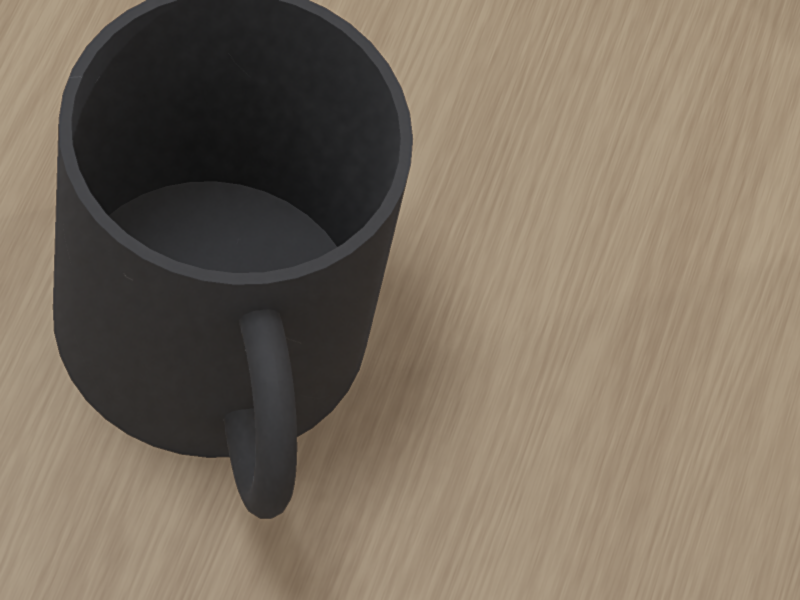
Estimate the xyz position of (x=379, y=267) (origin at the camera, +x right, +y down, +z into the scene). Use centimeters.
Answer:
(-0.5, -0.8, 67.5)

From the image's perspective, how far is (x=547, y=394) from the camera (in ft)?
2.421

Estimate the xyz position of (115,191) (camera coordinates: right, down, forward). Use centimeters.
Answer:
(-7.6, -2.9, 73.5)

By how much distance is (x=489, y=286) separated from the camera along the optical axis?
29.59 inches

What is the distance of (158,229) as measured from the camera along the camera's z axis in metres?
0.743

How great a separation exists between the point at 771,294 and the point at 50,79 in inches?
8.18

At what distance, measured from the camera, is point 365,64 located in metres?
0.674

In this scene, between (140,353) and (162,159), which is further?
(162,159)

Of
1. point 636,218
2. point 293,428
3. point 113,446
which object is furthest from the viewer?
point 636,218

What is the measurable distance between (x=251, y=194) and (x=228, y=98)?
0.043 metres

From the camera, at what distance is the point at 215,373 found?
675 mm

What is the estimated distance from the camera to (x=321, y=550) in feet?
2.323

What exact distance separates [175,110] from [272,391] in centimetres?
10.8

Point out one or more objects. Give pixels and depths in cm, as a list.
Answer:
- mug (232, 190): 75.1 cm

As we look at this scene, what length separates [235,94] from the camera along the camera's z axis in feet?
2.342

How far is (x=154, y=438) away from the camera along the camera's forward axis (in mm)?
712

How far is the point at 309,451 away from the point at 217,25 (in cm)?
11.5

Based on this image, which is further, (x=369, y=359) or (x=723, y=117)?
(x=723, y=117)
